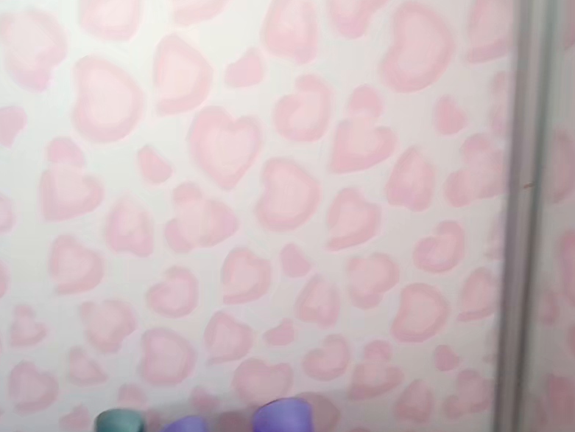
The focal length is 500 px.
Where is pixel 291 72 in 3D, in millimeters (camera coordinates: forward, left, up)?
(505, -2, 124)

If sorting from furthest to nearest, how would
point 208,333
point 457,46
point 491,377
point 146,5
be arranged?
point 491,377, point 208,333, point 457,46, point 146,5

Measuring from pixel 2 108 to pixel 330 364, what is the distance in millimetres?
429

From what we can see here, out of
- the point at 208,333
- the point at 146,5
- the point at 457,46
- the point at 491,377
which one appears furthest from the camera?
the point at 491,377

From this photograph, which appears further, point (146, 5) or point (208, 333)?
point (208, 333)

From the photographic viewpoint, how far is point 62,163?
0.497 metres

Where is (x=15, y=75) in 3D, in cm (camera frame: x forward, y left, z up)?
(47.5, 25.5, 11.8)

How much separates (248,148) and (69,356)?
0.298 m

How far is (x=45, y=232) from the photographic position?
1.666 feet

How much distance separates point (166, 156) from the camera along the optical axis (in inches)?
19.99

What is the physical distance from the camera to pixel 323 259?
1.809ft

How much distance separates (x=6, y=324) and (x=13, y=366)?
0.049 metres

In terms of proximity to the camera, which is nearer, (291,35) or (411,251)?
(291,35)

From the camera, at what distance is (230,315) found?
0.552 m

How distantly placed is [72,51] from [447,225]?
1.357ft

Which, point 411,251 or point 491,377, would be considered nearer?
point 411,251

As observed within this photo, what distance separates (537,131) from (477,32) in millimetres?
107

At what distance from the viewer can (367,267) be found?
0.560m

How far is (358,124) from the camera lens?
524 millimetres

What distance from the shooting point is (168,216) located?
1.708ft

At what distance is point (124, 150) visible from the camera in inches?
19.77

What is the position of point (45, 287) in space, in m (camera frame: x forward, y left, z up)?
(0.519, 0.264, -0.074)

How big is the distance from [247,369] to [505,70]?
40.1cm
